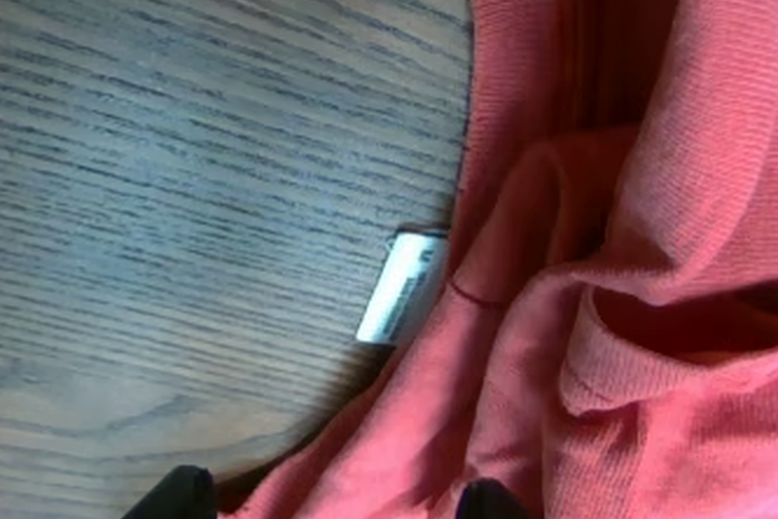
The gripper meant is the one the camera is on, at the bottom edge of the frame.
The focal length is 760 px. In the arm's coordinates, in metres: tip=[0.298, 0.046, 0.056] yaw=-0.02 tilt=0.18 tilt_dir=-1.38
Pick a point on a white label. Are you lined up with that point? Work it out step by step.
White label: at (410, 281)
Where the gripper would land: (325, 209)
Offset right in the image ≈ 0.018 m
Offset up in the image ≈ -0.020 m
Image right, in the arm's axes = (cos(yaw), sin(yaw)) = (cos(-0.02), sin(-0.02)) = (1.000, -0.020)
Image up, in the arm's axes = (-sin(yaw), cos(yaw)) = (0.020, 1.000)
Move = offset right × image right + offset up × image up = 0.018 × (1.000, -0.020) + (-0.020) × (0.020, 1.000) = (0.018, -0.020) m
Goal = tip + move = (0.298, 0.046) + (0.018, -0.020) = (0.316, 0.026) m
Length of the move = √(0.018² + (-0.020)²) = 0.027 m
Lined up (within 0.02 m)? 0.027 ≥ 0.02, so no
